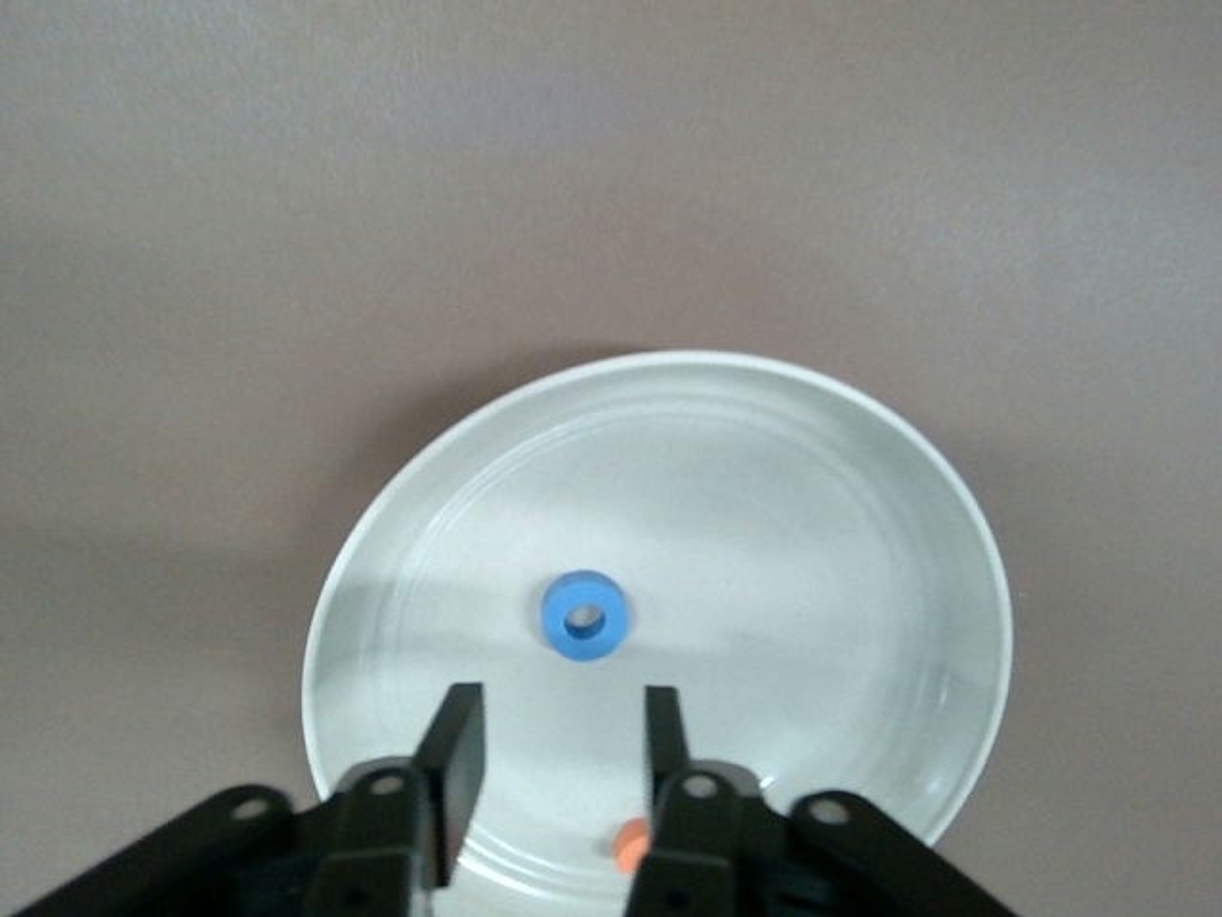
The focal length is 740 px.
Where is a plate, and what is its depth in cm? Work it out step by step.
Position in the image: (804, 562)
Endpoints: (304, 706), (995, 549)
Apparent size = sqrt((995 - 304)**2 + (706 - 549)**2) = 709 px
Actual size ~ 19.0 cm
Distance from the camera = focal length * actual size / apparent size = 740 * 19.0 / 709 = 19.8 cm
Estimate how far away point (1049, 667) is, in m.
0.246
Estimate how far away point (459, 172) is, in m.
0.185
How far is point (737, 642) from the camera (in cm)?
22.4
